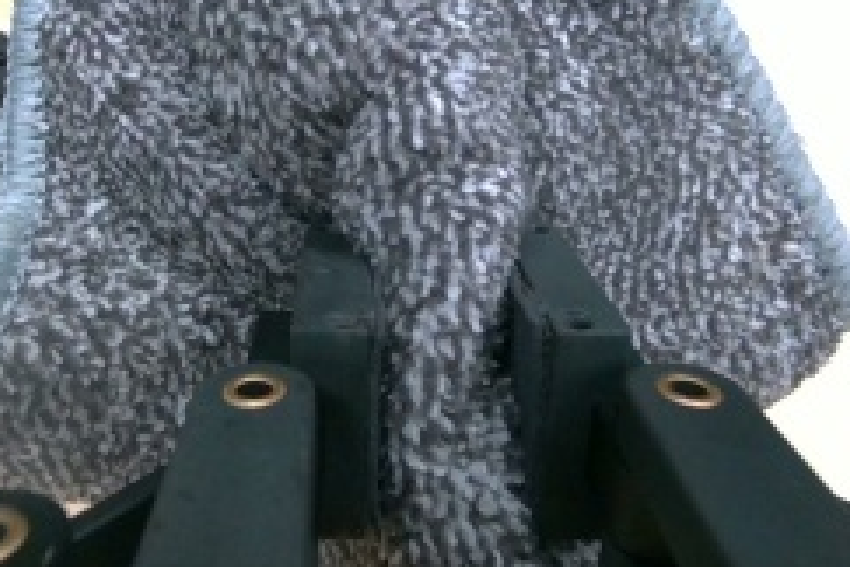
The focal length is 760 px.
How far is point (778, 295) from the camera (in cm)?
11.5
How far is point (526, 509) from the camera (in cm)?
8.3
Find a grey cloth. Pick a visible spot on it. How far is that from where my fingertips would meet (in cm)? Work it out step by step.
Where the fingertips would meet: at (418, 278), depth ≈ 11.2 cm
Grey cloth: at (379, 26), depth ≈ 9.5 cm
Forward = object depth - fingertip depth = 9.5 - 11.2 = -1.7 cm
Right of the fingertips ≈ -0.6 cm
Down from the fingertips ≈ -3.3 cm
Total distance = √(forward² + right² + down²) = √((-1.7)² + (-0.6)² + (-3.3)²) = 3.8 cm
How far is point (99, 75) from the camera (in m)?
0.101
